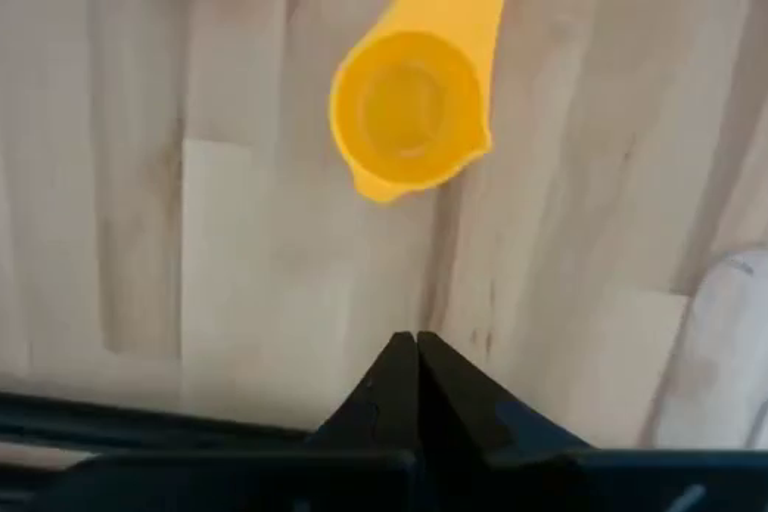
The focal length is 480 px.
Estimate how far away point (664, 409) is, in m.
0.284
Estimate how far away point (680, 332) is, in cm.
26.8
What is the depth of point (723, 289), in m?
0.256
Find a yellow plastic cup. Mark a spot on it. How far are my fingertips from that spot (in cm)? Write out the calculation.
Where the fingertips would meet: pixel (418, 351), depth ≈ 10.9 cm
Yellow plastic cup: pixel (409, 111), depth ≈ 20.9 cm
Ahead = object depth - fingertip depth = 20.9 - 10.9 = 10.0 cm
Right of the fingertips ≈ 0.6 cm
Down from the fingertips ≈ -8.8 cm
Total distance = sqrt(ahead^2 + right^2 + down^2) = sqrt(10.0^2 + 0.6^2 + (-8.8)^2) = 13.3 cm
